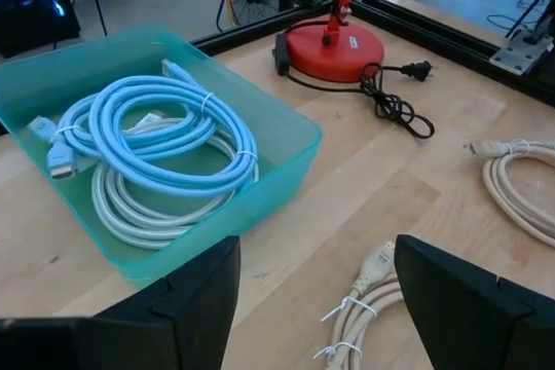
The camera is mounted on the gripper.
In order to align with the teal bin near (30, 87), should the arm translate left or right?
left
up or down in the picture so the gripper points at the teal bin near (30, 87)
up
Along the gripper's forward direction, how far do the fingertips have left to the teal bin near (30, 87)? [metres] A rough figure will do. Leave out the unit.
0.24
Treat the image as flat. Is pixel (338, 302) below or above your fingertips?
below
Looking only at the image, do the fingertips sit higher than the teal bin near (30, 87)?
no
